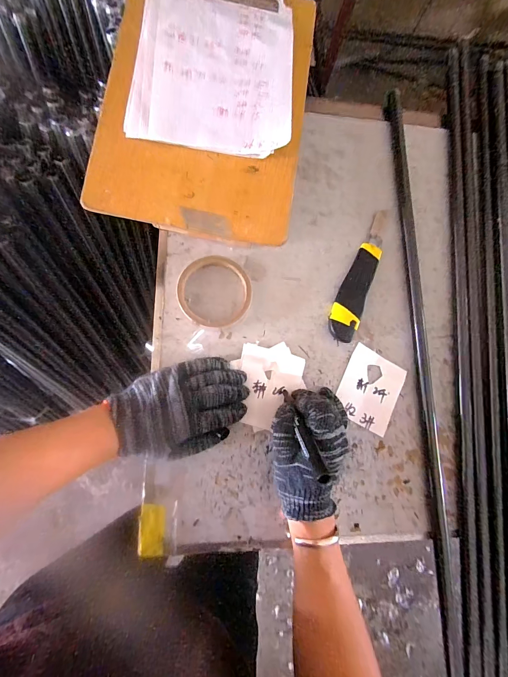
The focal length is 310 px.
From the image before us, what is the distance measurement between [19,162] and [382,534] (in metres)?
0.732

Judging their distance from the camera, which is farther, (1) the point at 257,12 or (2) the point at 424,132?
(2) the point at 424,132

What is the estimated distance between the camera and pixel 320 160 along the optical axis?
43.3 cm

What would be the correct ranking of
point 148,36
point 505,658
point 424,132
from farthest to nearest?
point 424,132 > point 505,658 > point 148,36

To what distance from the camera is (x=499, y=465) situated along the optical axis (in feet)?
1.291

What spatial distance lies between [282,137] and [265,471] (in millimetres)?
366

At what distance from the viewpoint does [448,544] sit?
0.384 metres

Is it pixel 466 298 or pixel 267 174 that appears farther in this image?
pixel 466 298

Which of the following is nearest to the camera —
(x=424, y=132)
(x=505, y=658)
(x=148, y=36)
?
(x=148, y=36)

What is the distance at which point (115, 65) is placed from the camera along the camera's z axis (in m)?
0.296

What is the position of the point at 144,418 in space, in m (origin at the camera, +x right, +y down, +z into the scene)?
(-0.116, 0.085, 0.327)

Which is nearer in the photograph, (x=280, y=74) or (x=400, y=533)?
(x=280, y=74)

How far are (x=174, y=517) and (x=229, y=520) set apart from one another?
0.213 ft

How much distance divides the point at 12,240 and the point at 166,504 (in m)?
0.459

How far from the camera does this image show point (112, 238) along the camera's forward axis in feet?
2.039

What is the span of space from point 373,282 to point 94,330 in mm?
582

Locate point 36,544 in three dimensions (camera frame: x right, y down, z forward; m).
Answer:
(-0.743, 0.701, 1.053)

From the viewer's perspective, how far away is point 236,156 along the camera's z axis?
30.1cm

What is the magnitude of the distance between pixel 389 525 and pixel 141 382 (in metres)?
0.350

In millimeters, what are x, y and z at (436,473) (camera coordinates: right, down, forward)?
(230, 170, 389)

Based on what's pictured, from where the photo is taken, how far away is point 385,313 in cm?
41.6

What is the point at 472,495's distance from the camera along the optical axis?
38.9 cm

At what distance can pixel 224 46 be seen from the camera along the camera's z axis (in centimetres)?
31.0
